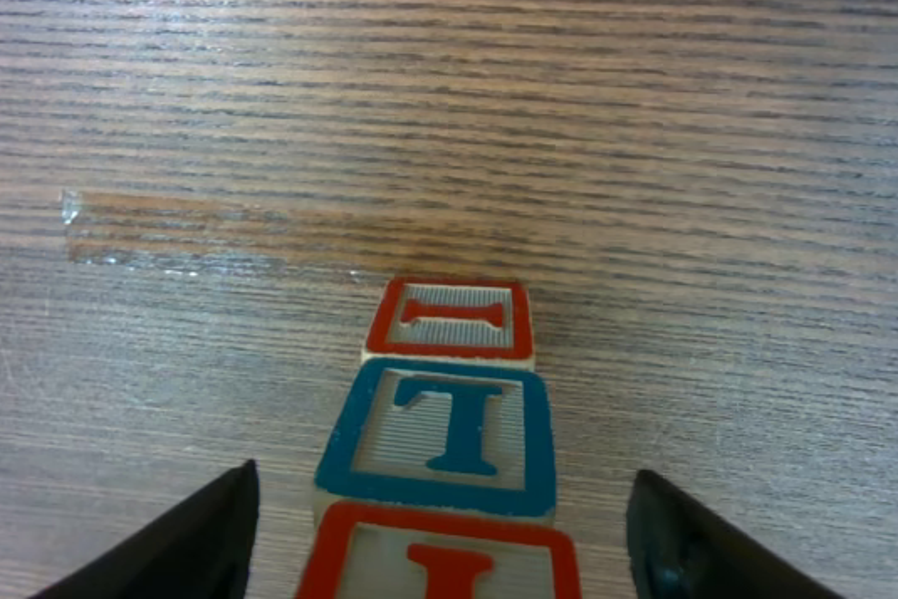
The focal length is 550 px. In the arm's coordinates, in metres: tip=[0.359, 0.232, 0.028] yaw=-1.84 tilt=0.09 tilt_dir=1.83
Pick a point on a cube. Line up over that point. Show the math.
Cube: at (402, 554)
Going straight down, the gripper lands at: (455, 368)
Error right in the image ≈ -0.002 m
Error up in the image ≈ 0.021 m (measured in the arm's xy plane; from this camera angle, the point appears below the landing spot)
Image right, in the arm's axes = (cos(yaw), sin(yaw)) = (cos(-1.84), sin(-1.84)) = (-0.266, -0.964)
Image up, in the arm's axes = (-sin(yaw), cos(yaw)) = (0.964, -0.266)
Move = error right * image right + error up * image up = -0.002 * (-0.266, -0.964) + 0.021 * (0.964, -0.266) = (0.021, -0.004) m
Target = tip + move = (0.359, 0.232) + (0.021, -0.004) = (0.380, 0.228) m
Length of the move = sqrt(0.021^2 + (-0.004)^2) = 0.021 m
Lined up before moving (within 0.02 m)? 0.021 >= 0.02, so no
